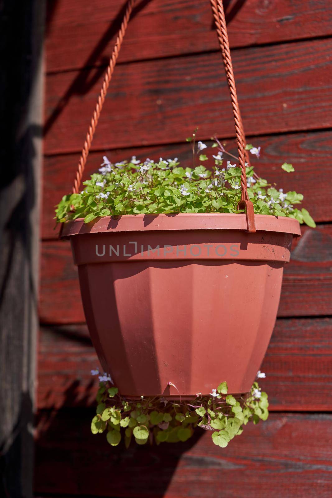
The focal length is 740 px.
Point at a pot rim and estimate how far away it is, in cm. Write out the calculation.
Pixel: (180, 223)
Endpoints: (62, 224), (297, 220)
Span in pixels = √((297 − 62)² + (224 − 220)²) = 235 px
Physical span ≈ 24.8 cm
Distance = focal length × physical span ÷ span in pixels = 740 × 24.8 ÷ 235 = 78.1 cm
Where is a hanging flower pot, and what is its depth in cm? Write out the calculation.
Pixel: (180, 296)
Endpoints: (82, 300), (279, 292)
Span in pixels = √((279 − 82)² + (300 − 292)²) = 197 px
Physical span ≈ 21.2 cm
Distance = focal length × physical span ÷ span in pixels = 740 × 21.2 ÷ 197 = 79.6 cm
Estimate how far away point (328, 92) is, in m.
0.981
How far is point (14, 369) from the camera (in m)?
1.071
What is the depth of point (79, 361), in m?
1.055
